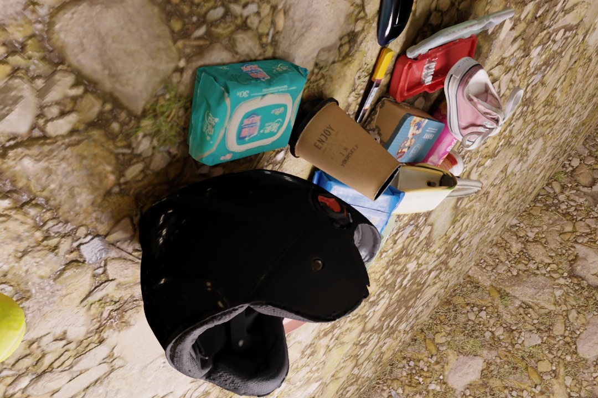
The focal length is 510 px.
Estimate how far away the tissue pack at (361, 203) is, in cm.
80.8
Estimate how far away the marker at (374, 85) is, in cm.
73.2
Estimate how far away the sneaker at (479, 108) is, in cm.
85.5
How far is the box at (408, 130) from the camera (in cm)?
85.5
